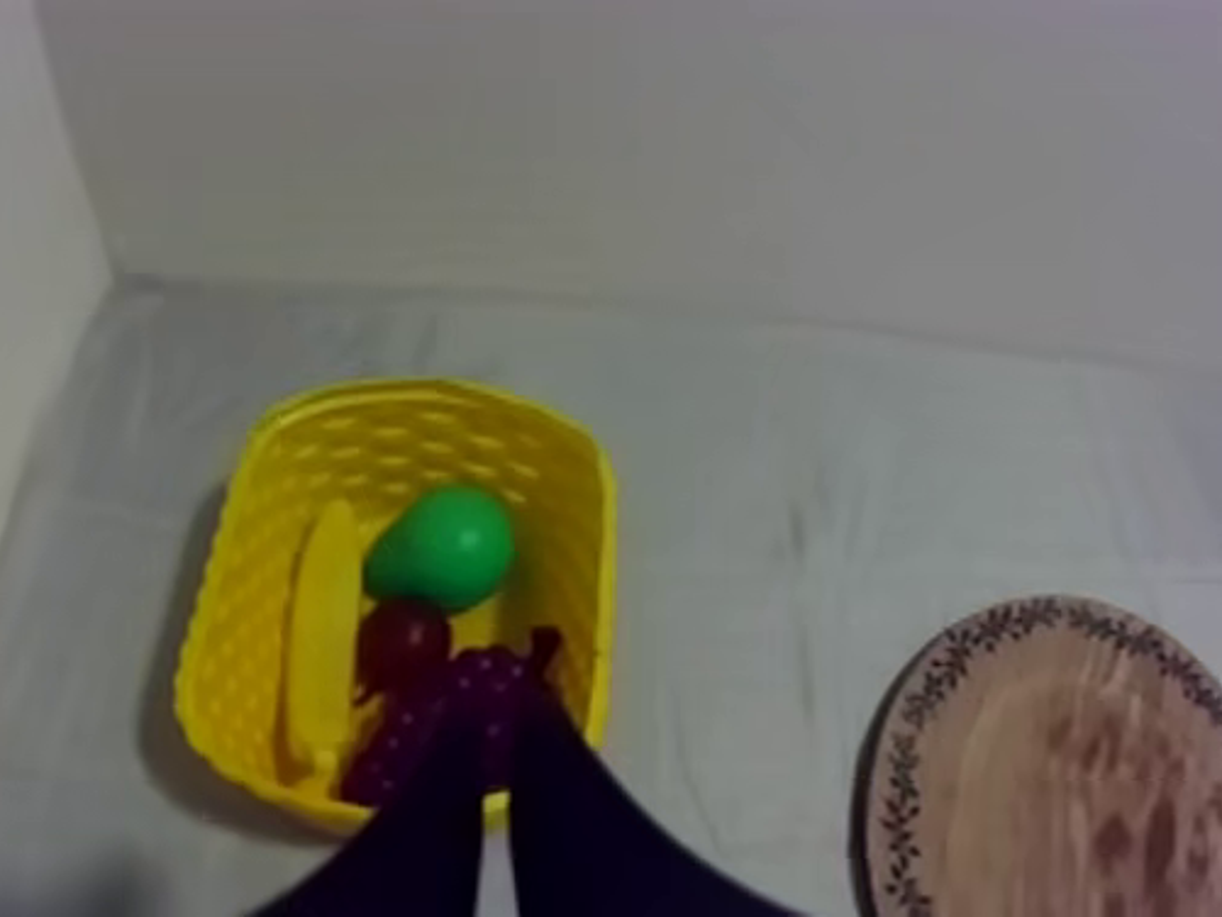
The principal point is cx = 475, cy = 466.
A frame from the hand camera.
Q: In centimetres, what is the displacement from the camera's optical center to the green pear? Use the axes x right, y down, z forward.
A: (-1.6, 4.1, 49.5)
